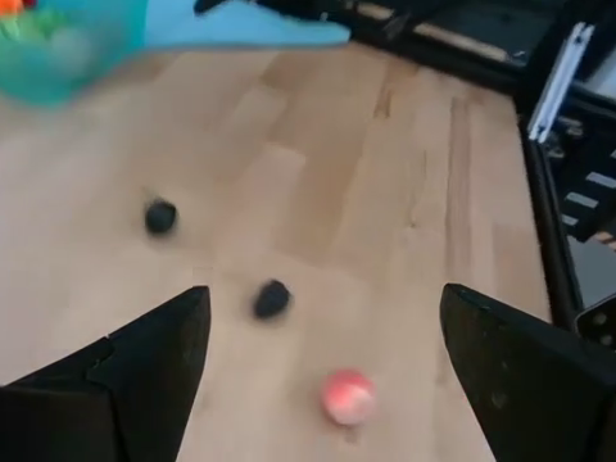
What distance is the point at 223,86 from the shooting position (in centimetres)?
44.2

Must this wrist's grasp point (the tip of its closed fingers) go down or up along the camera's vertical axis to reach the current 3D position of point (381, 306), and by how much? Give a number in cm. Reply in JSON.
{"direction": "down", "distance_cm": 3.5}

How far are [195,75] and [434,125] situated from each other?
11.19 inches

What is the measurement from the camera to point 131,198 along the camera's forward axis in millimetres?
307

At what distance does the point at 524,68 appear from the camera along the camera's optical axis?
0.601 meters

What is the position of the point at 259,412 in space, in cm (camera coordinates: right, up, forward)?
(-2.8, -10.3, 23.2)

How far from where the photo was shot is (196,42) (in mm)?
488

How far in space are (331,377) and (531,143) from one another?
0.436 metres

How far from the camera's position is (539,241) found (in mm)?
419

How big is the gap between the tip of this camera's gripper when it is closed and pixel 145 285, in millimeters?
189

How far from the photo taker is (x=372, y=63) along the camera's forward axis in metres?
0.578

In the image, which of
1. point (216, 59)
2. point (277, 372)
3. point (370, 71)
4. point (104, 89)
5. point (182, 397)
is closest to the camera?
point (182, 397)

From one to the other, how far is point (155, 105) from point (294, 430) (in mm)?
312

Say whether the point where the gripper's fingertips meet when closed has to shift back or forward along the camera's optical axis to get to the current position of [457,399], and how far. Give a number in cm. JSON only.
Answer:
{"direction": "back", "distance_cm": 2.0}

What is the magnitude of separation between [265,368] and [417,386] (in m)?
0.101

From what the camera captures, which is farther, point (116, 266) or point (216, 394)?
point (116, 266)

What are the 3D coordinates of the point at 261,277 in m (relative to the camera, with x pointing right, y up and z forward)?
(-0.034, -0.033, 0.294)

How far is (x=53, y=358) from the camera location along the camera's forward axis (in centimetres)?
21.8

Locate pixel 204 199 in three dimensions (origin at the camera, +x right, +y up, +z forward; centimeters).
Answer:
(-8.3, 2.5, 32.7)

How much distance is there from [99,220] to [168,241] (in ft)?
0.170

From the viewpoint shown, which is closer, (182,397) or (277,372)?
(182,397)

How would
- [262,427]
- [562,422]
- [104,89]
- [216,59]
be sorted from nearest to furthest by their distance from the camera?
[562,422] < [262,427] < [104,89] < [216,59]

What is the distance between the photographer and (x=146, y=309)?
252mm

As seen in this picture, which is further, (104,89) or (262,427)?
(104,89)

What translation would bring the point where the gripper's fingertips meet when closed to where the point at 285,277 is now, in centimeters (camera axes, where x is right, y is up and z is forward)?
(-1.9, -1.4, 19.0)

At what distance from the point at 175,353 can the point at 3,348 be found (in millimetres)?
200

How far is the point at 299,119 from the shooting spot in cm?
43.9
